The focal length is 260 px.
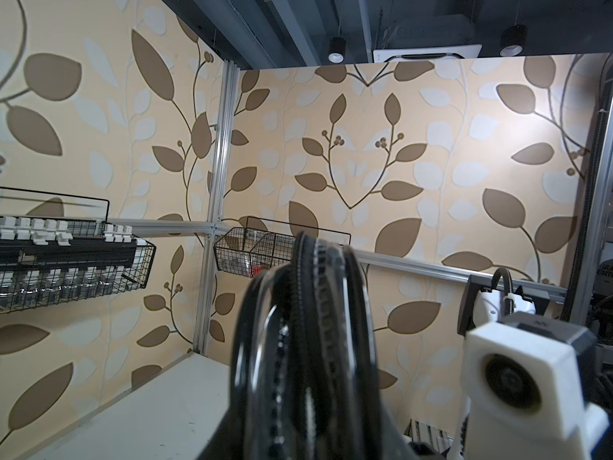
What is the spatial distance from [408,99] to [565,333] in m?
0.729

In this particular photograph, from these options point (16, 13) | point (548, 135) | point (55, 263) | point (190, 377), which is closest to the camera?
point (55, 263)

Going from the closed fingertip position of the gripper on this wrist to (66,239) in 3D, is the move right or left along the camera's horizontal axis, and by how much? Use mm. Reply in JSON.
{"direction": "left", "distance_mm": 356}

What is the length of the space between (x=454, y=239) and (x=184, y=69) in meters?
0.870

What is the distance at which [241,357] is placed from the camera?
0.077m

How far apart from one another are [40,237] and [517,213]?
0.932 metres

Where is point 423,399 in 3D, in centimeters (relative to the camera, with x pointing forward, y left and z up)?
(70.1, -32.1, -43.5)

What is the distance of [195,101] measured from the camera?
2.576ft

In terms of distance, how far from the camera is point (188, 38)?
733mm

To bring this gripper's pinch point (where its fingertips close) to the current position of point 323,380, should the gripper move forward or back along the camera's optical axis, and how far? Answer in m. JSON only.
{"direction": "back", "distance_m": 0.024}

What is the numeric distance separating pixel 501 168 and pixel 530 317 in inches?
25.97

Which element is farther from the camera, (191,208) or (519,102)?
(191,208)

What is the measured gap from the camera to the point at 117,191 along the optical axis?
0.601 metres

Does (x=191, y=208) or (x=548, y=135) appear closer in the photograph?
(x=548, y=135)

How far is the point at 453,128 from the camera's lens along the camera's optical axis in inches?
26.63

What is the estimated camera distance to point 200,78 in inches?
31.20

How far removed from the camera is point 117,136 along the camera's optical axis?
0.587 m

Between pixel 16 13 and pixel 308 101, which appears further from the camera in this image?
pixel 308 101

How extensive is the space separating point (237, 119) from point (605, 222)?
1016mm

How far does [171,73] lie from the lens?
27.43 inches

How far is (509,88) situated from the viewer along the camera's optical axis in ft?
2.085

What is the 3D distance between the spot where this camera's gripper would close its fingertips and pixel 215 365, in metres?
0.860

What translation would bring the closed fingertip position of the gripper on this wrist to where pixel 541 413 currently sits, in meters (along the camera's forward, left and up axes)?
(0.013, -0.100, -0.023)

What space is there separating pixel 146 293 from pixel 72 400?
9.71 inches

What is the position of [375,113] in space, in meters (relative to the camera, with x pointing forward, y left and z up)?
(0.741, -0.200, 0.316)

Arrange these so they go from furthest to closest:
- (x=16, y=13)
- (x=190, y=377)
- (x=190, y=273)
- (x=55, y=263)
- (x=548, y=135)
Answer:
(x=190, y=273) > (x=190, y=377) > (x=548, y=135) > (x=16, y=13) > (x=55, y=263)

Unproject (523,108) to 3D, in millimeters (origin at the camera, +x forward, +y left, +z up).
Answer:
(626, -533, 280)
